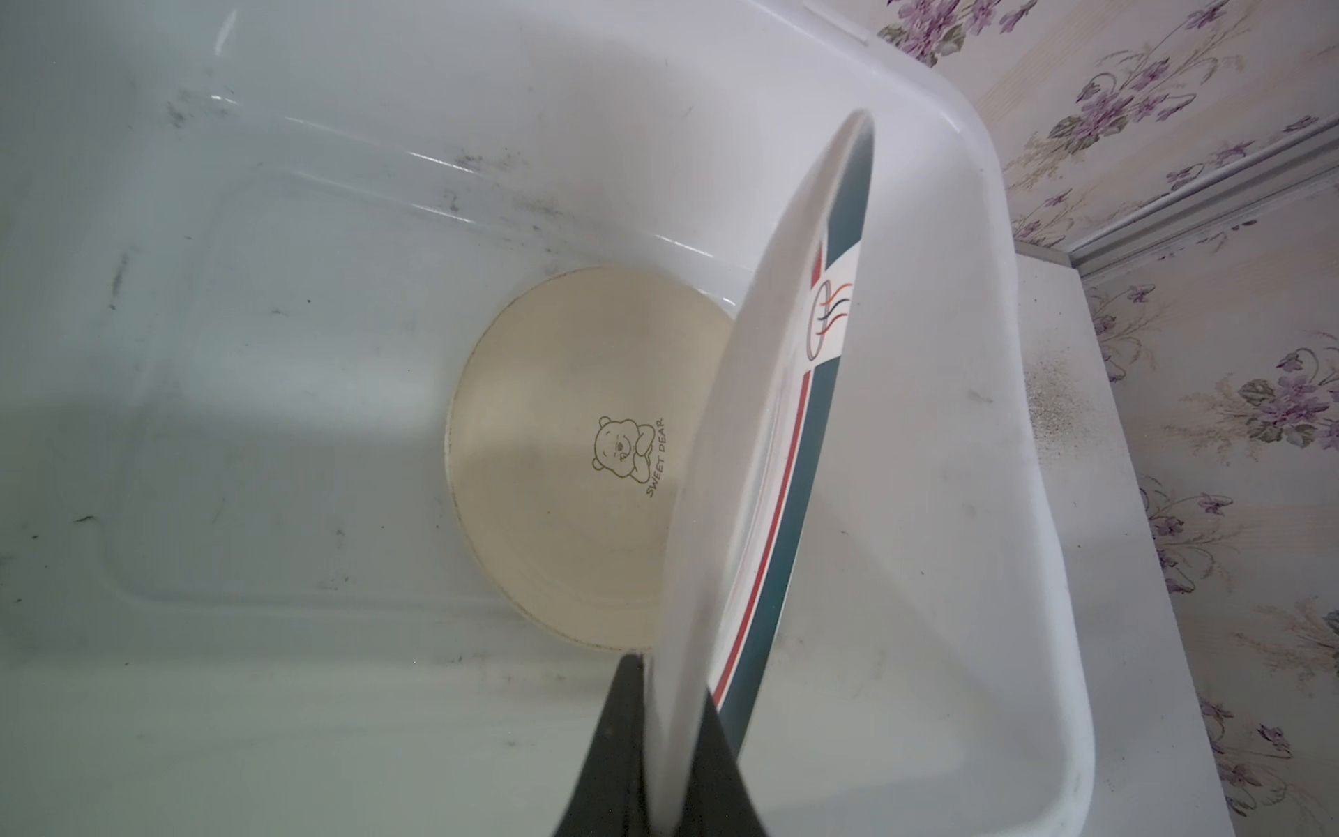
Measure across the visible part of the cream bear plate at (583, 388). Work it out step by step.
Physical size ~ 17.8 cm
Opposite edges: (530, 616), (616, 267)
Size in the image = sqrt((616 - 530)**2 + (616 - 267)**2) = 359 px
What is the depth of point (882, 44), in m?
0.228
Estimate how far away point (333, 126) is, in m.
0.248
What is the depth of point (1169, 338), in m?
0.544
